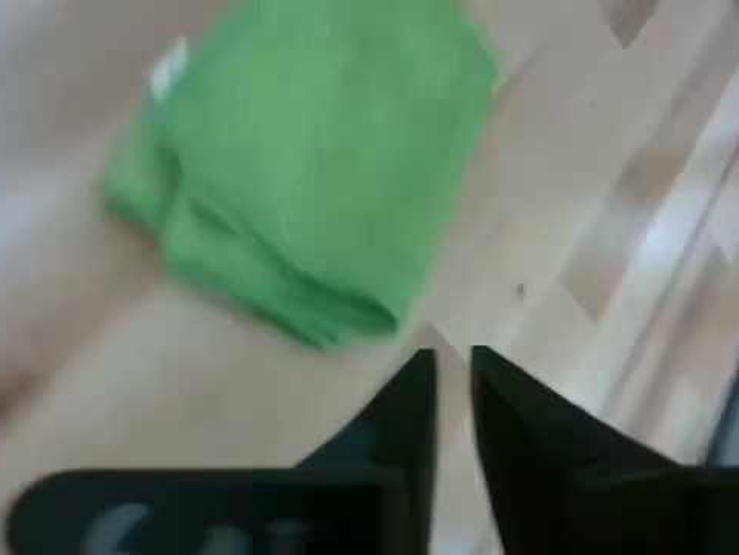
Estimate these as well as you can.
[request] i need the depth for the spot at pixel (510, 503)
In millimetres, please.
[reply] 76
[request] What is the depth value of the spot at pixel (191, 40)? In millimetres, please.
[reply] 183
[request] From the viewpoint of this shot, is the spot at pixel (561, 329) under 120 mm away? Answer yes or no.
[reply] No
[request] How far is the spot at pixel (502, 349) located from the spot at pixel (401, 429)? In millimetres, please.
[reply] 185
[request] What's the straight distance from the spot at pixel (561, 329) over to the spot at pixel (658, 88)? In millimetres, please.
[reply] 190
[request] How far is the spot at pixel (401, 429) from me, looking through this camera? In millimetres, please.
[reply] 67
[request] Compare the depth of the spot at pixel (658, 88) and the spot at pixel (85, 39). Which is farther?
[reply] spot at pixel (658, 88)
